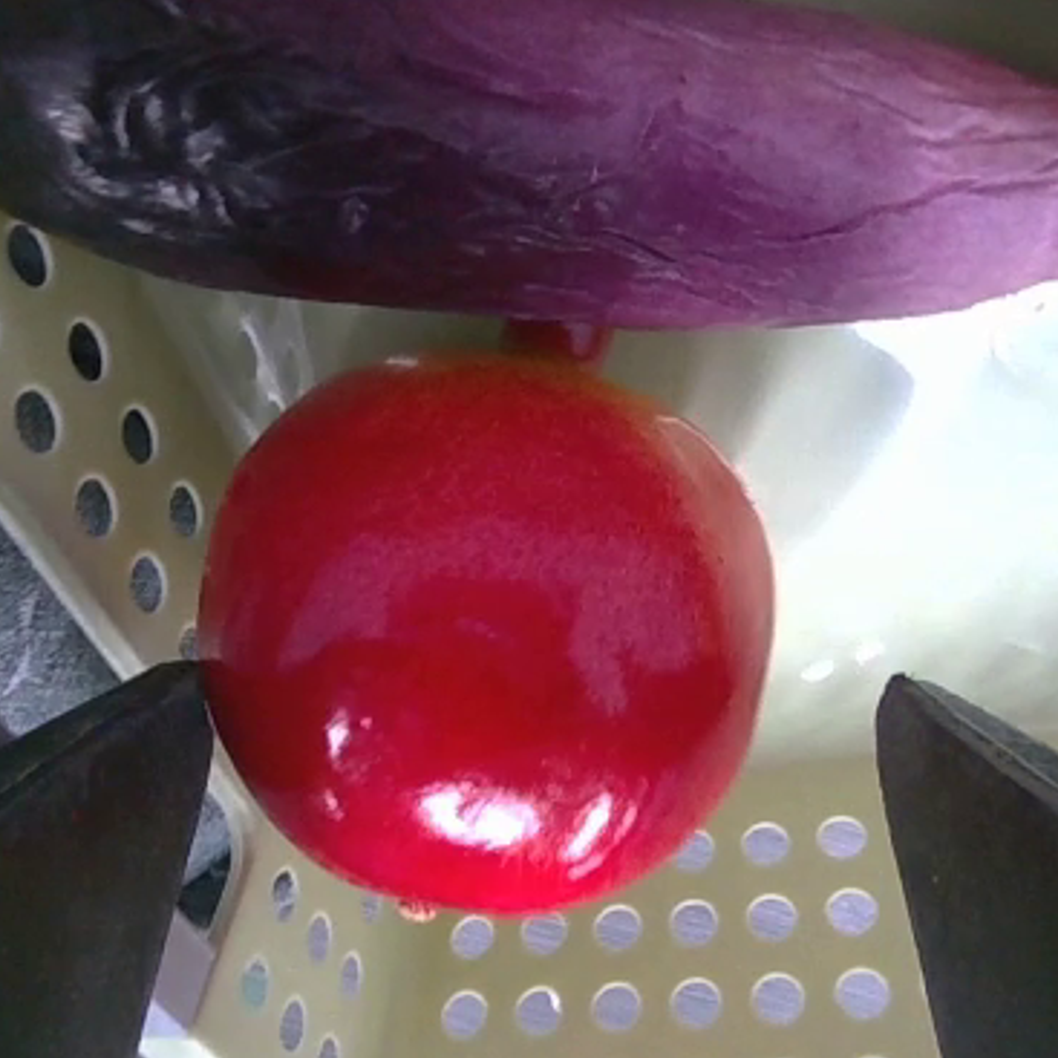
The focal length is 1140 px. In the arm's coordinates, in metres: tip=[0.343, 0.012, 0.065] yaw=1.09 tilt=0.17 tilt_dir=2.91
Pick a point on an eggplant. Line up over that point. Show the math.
Eggplant: at (258, 79)
Where the gripper would land: (540, 689)
Error right in the image ≈ -0.027 m
Error up in the image ≈ 0.076 m
Image right, in the arm's axes = (cos(yaw), sin(yaw)) = (cos(1.09), sin(1.09)) = (0.462, 0.887)
Image up, in the arm's axes = (-sin(yaw), cos(yaw)) = (-0.887, 0.462)
Move = error right × image right + error up × image up = -0.027 × (0.462, 0.887) + 0.076 × (-0.887, 0.462) = (-0.080, 0.011) m
Goal = tip + move = (0.343, 0.012) + (-0.080, 0.011) = (0.263, 0.023) m
Distance to move = √((-0.080)² + 0.011²) = 0.081 m
Lined up to begin with (within 0.02 m)? 0.081 ≥ 0.02, so no
